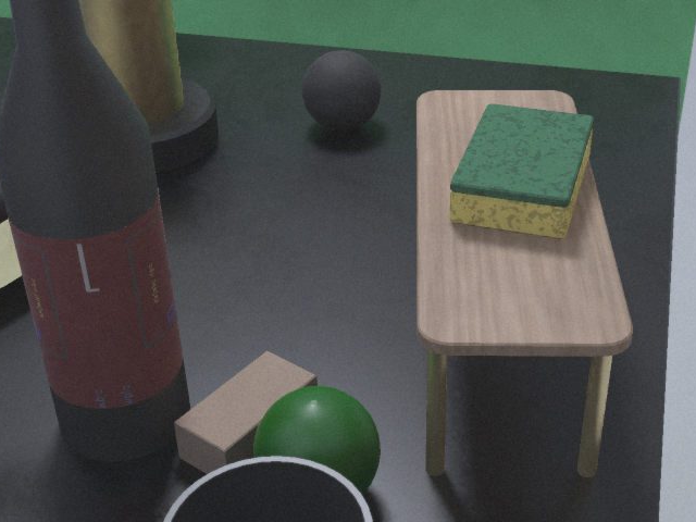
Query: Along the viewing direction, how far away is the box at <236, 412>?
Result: The box at <236, 412> sits about 61 cm away.
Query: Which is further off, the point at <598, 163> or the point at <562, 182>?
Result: the point at <598, 163>
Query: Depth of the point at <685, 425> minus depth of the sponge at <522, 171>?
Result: Looks like 119 cm.
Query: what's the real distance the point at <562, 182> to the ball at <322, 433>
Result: ~19 cm
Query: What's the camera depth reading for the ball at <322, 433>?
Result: It's 55 cm away.
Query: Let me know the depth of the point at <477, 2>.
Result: The depth is 112 cm.
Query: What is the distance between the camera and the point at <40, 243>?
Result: The camera is 54 cm from the point at <40, 243>.
